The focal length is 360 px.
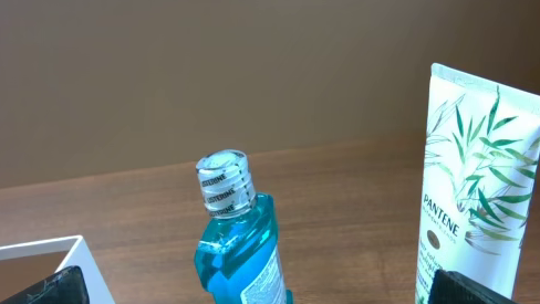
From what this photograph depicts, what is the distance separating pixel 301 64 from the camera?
56.5 centimetres

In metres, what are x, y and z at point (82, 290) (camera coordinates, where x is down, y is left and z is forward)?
(0.036, 0.049, 0.092)

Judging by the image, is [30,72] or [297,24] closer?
[297,24]

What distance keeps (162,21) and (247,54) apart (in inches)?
5.38

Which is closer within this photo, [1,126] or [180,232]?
[180,232]

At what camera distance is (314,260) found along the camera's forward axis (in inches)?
14.55

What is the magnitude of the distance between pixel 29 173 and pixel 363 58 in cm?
63.3

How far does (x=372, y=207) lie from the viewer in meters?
0.44

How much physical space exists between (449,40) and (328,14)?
0.19 meters

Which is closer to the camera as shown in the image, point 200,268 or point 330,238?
point 200,268

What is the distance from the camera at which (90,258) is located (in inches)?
11.64

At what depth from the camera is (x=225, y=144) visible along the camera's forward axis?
2.065 feet

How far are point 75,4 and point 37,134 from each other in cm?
24.5

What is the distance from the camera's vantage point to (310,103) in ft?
1.95

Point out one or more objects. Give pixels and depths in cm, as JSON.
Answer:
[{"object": "white Pantene tube", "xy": [476, 199], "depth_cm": 15.7}, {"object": "blue mouthwash bottle", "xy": [243, 265], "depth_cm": 21.3}]

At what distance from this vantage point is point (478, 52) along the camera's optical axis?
551mm

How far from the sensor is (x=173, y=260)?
0.41 meters

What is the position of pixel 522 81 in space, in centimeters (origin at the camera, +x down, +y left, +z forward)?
(-11.3, -40.3, 57.0)
